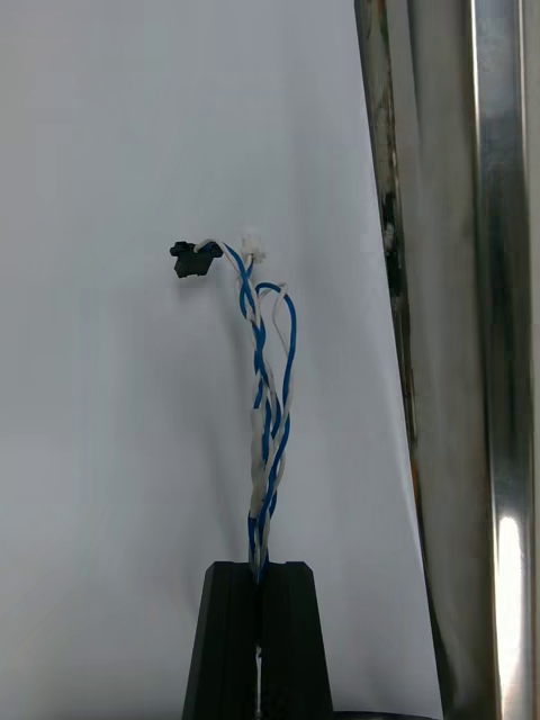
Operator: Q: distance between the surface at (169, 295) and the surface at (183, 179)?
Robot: 33 mm
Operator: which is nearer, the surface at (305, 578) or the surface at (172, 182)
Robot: the surface at (305, 578)
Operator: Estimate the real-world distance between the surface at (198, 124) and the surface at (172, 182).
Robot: 17 mm
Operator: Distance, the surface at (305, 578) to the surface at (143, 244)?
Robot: 97 mm
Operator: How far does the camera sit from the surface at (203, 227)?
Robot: 126 mm
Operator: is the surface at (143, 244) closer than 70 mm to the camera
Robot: no
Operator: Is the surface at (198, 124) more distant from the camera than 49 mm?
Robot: yes
